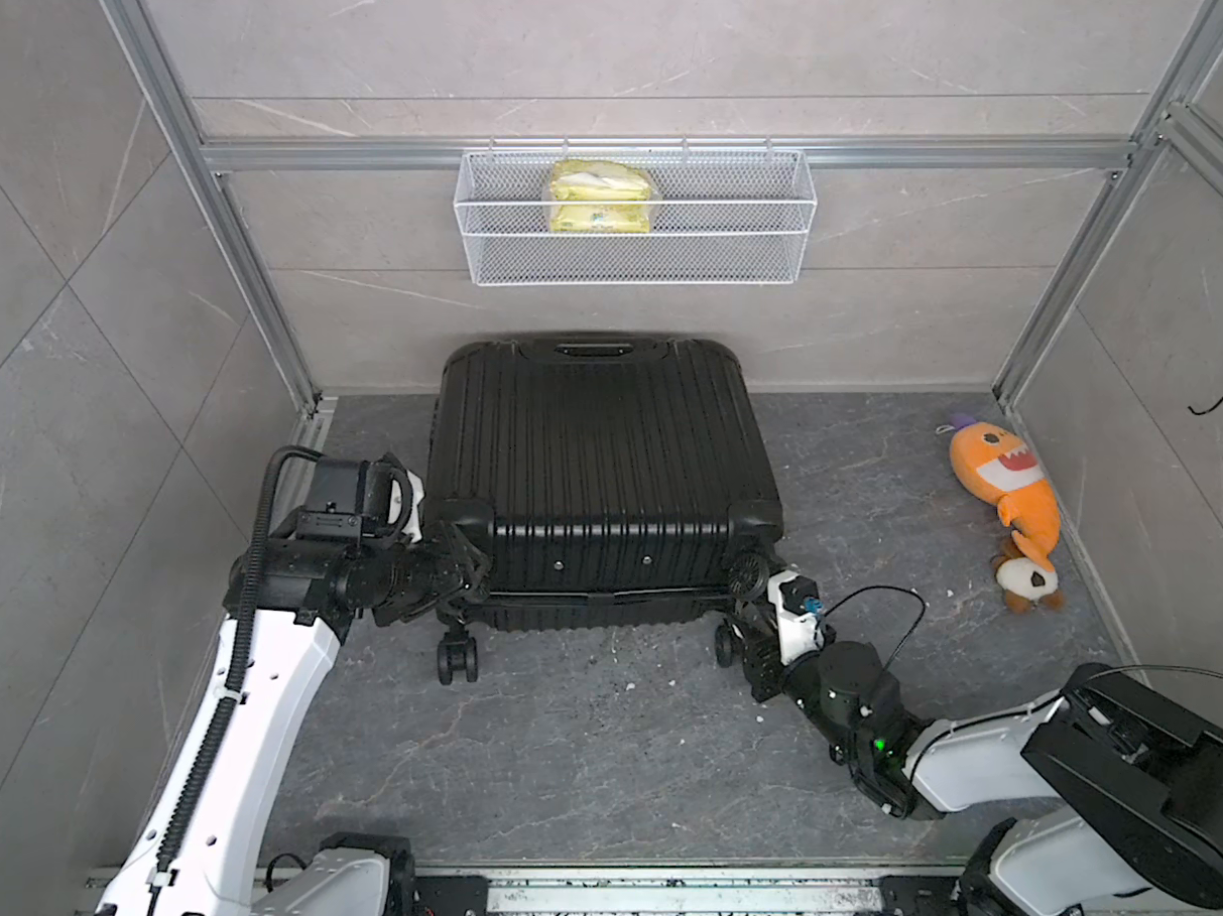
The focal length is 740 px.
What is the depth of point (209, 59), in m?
0.866
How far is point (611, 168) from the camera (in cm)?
90.5
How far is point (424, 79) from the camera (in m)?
0.878
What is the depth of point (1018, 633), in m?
0.961
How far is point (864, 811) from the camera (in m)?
0.821
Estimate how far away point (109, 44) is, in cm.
80.7
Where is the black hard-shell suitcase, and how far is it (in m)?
(595, 498), 0.786 m
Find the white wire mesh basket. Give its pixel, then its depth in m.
(565, 216), 0.882 m
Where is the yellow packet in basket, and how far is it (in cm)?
(587, 194), 89.5 cm
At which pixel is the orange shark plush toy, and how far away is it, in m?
(996, 466), 1.033 m
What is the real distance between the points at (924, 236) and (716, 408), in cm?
43.0
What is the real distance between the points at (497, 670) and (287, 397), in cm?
62.6
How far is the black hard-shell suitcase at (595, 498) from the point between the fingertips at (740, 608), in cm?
23.3
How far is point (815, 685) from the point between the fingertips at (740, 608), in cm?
14.4
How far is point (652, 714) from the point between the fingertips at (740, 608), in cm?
16.9
